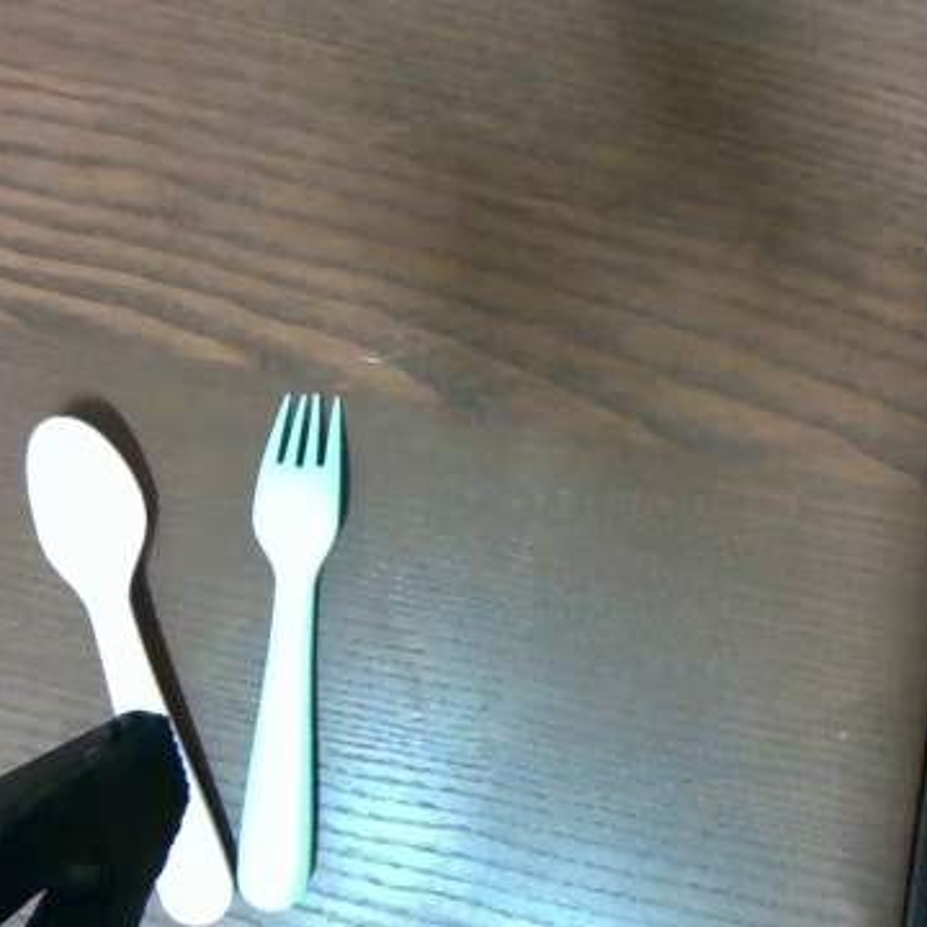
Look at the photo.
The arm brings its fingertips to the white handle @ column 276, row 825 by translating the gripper 9 centimeters left, 14 centimeters down and 11 centimeters forward.
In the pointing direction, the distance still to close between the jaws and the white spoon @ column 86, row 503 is 15 centimeters.
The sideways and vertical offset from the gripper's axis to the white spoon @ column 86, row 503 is 14 centimeters left and 5 centimeters down.
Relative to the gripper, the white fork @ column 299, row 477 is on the left.
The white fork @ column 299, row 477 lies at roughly 26 centimeters from the camera.
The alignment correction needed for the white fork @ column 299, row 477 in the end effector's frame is 8 centimeters left and 4 centimeters down.
